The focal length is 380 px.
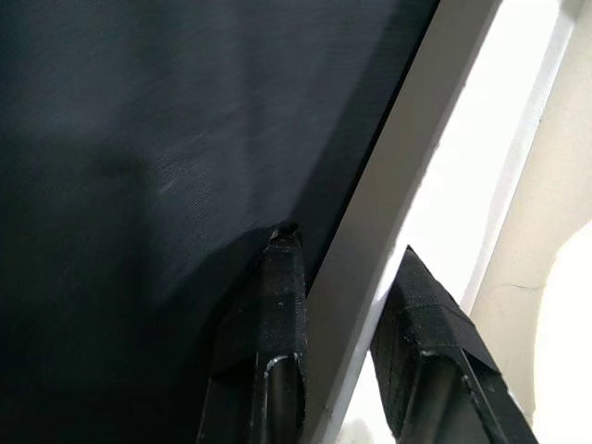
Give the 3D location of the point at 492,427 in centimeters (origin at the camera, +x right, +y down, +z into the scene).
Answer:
(2.9, 3.0, 5.4)

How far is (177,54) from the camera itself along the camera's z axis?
0.087m

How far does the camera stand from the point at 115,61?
0.081m

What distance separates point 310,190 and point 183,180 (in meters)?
0.034

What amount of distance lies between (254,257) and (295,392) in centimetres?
3.8

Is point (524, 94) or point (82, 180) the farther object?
point (524, 94)

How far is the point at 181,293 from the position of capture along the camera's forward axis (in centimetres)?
8.5

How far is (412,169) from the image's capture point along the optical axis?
0.290 ft

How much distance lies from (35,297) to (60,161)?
0.028 meters

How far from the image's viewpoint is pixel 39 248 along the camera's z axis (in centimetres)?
7.6

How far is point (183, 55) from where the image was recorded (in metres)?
0.087

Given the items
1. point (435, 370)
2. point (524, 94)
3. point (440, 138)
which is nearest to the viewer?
point (435, 370)

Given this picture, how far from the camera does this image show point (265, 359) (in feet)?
0.200

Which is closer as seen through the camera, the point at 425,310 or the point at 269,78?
the point at 425,310

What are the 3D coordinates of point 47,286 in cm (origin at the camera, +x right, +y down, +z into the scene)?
(-5.0, 1.4, 7.7)

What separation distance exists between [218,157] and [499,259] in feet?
0.394

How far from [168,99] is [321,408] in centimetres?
7.4

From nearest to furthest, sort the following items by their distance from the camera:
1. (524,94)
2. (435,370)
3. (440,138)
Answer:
(435,370) < (440,138) < (524,94)

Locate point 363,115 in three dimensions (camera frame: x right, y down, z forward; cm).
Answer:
(2.1, -3.0, 11.1)

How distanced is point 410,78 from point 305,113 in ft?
0.125

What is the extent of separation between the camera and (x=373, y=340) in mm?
81

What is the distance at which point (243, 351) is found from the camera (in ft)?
0.206

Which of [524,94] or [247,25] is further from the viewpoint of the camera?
[524,94]
